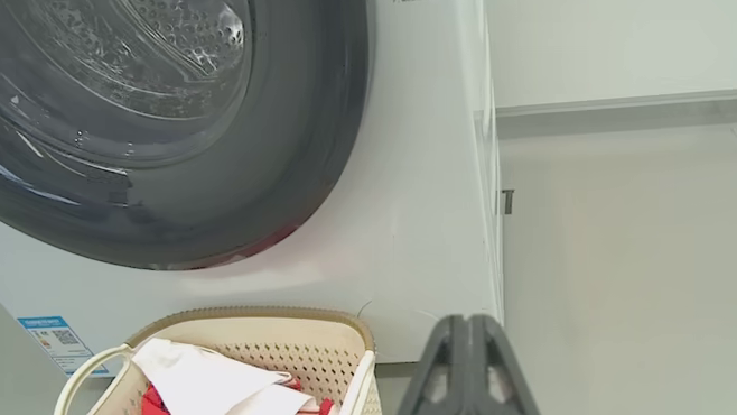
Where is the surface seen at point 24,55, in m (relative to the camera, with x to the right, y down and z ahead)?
(-0.295, -0.129, 0.531)

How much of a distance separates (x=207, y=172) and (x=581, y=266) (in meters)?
0.51

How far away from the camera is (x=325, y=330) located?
1.821 ft

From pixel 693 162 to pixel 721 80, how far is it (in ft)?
0.54

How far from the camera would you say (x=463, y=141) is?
45.3cm

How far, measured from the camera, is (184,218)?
0.49m

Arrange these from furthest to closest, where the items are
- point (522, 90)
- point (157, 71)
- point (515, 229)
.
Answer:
1. point (522, 90)
2. point (515, 229)
3. point (157, 71)

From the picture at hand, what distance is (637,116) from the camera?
3.567 ft

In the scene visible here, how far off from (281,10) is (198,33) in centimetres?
12.6

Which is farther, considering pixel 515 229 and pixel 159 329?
pixel 515 229

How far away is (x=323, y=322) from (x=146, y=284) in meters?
0.20

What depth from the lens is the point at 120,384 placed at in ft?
1.84

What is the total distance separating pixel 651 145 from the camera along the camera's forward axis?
0.98 metres

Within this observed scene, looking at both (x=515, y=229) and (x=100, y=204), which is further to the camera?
(x=515, y=229)

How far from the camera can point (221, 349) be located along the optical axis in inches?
23.76

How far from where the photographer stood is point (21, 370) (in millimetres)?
822

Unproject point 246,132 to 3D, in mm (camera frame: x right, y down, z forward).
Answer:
(-91, -55, 445)

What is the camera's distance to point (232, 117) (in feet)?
1.52

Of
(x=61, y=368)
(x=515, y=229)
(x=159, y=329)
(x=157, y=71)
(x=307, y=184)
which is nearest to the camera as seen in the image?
(x=307, y=184)

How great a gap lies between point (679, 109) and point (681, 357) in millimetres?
682

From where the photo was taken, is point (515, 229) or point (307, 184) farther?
point (515, 229)

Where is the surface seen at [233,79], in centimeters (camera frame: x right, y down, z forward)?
(-10.6, -10.1, 47.6)

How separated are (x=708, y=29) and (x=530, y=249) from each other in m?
0.50
